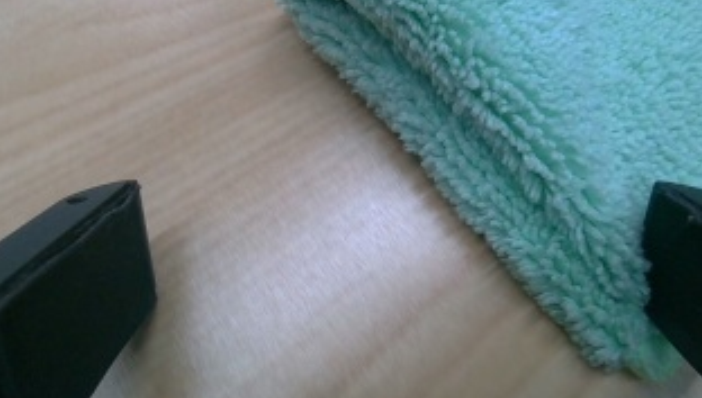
Q1. Is point x=460, y=133 nearer the camera than point x=244, y=28, or is it the reverse? Use a full sentence.
A1. The nearer to the camera, of point x=460, y=133 and point x=244, y=28, is point x=460, y=133.

Q2. Is point x=689, y=336 nearer the camera than point x=680, y=21, or is it the reverse? Use a full sentence.
A2. The nearer to the camera, of point x=689, y=336 and point x=680, y=21, is point x=689, y=336.

Q3. Is point x=88, y=257 nearer the camera than point x=410, y=345, or is it the reverse? Use a full sentence.
A3. The nearer to the camera, of point x=88, y=257 and point x=410, y=345, is point x=88, y=257.

Q4. Estimate the camera's range to point x=691, y=336. Use a full sentence.
A4. The distance from the camera to point x=691, y=336 is 7.0 centimetres.

Q5. Point x=689, y=336 to point x=244, y=28, how far? Use a full sentence.
A5. The estimated distance from point x=244, y=28 to point x=689, y=336 is 11.2 centimetres.

